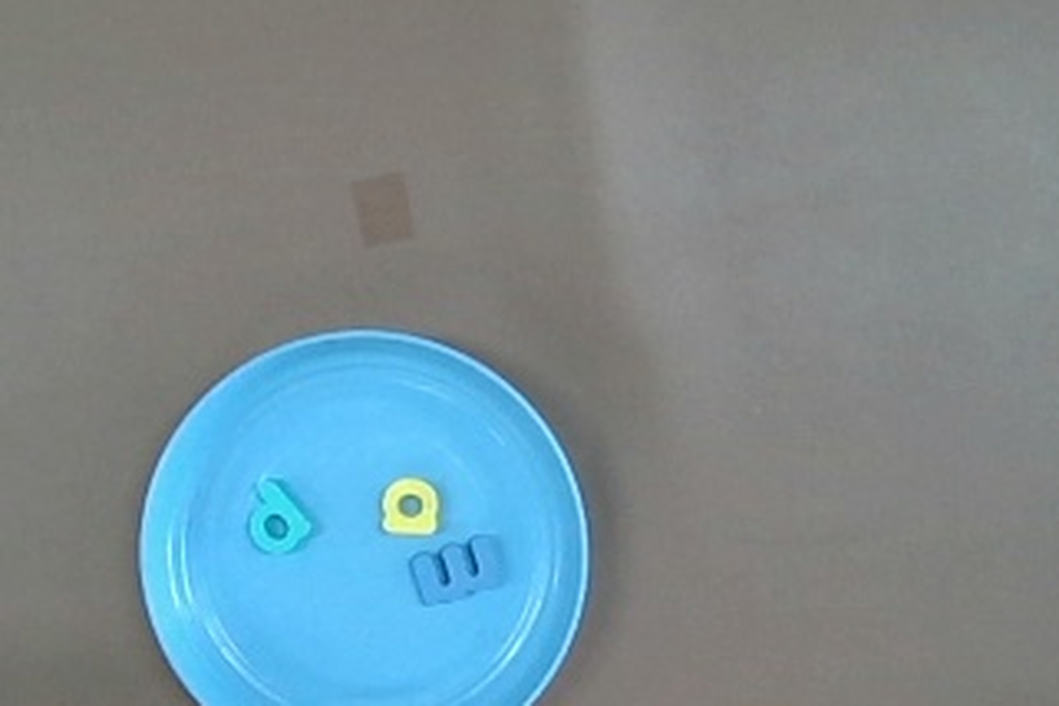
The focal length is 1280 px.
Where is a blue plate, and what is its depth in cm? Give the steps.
Position in the image: (361, 648)
Endpoints: (140, 552), (588, 552)
Apparent size = 588 - 140 = 448 px
Physical size ≈ 19.8 cm
Distance = focal length · physical size / apparent size = 1280 · 19.8 / 448 = 56.6 cm
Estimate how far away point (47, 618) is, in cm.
59.6
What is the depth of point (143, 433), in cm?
58.6
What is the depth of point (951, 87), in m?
0.556
